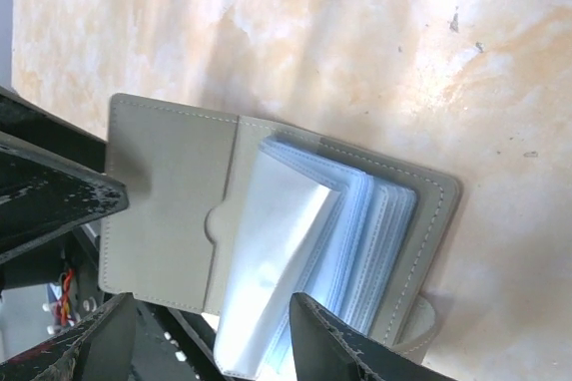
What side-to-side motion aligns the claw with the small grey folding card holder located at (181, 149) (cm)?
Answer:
left 1.5 centimetres
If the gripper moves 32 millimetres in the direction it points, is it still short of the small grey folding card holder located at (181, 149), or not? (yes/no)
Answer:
yes
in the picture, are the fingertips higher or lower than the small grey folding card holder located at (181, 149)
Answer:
lower
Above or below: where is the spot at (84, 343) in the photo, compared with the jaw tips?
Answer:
below
